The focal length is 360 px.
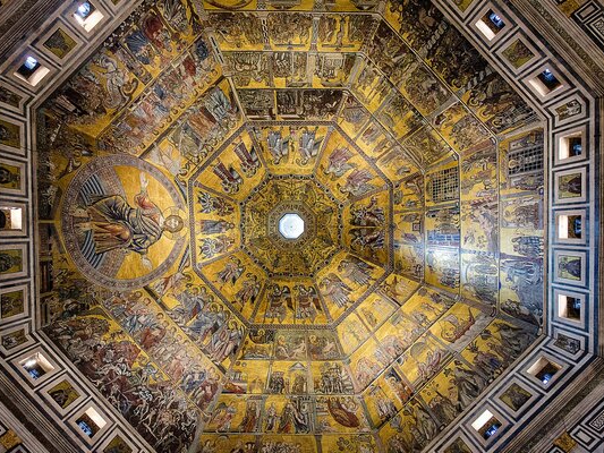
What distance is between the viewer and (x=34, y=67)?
26.2 ft

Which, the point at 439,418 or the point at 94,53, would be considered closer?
the point at 94,53

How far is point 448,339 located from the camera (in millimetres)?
11277

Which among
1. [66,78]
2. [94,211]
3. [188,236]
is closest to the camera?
[66,78]

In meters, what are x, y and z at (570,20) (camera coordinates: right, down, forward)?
(5.10, -3.91, 7.01)

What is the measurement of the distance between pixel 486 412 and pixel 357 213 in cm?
770

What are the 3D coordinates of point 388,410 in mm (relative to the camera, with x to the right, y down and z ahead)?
(2744, 5895, 11591)

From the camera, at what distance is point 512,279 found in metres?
9.93

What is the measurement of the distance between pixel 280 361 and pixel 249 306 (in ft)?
7.90

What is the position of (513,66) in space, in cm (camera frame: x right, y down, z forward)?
(476, -360, 825)

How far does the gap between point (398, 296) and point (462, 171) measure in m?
4.87

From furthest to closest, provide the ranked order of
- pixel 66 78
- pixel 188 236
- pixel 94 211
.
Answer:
1. pixel 188 236
2. pixel 94 211
3. pixel 66 78

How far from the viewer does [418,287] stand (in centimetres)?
1268

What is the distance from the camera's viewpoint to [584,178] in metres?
7.94

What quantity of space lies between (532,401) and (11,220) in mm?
13143

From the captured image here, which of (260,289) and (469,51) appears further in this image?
(260,289)

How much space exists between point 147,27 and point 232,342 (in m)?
10.2

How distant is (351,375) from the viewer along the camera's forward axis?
1263cm

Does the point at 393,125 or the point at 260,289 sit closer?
the point at 393,125

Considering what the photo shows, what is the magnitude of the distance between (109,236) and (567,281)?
12135 millimetres

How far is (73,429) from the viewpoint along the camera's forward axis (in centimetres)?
869

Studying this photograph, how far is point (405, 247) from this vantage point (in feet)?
42.8

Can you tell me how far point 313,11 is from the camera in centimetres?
909
